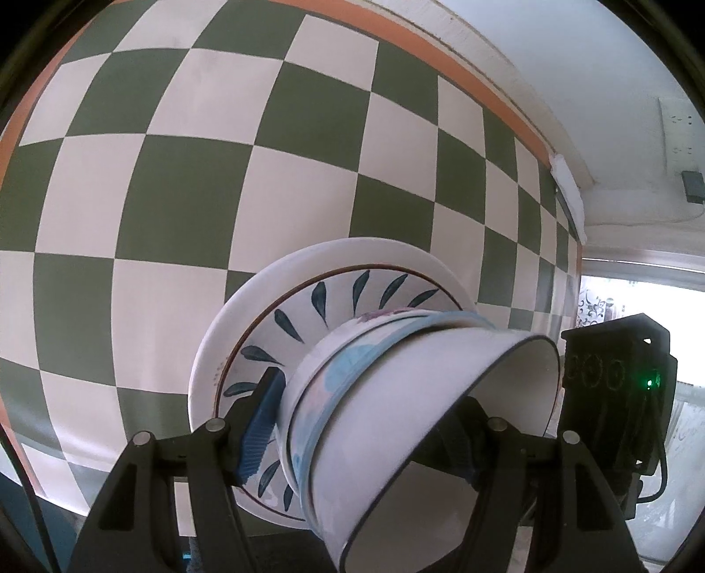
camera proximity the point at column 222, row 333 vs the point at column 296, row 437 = the point at column 296, row 437
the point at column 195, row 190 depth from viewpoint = 12.8 cm
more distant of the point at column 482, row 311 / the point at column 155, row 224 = the point at column 482, row 311
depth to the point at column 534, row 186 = 30.4 cm
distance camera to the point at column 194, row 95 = 11.3 cm
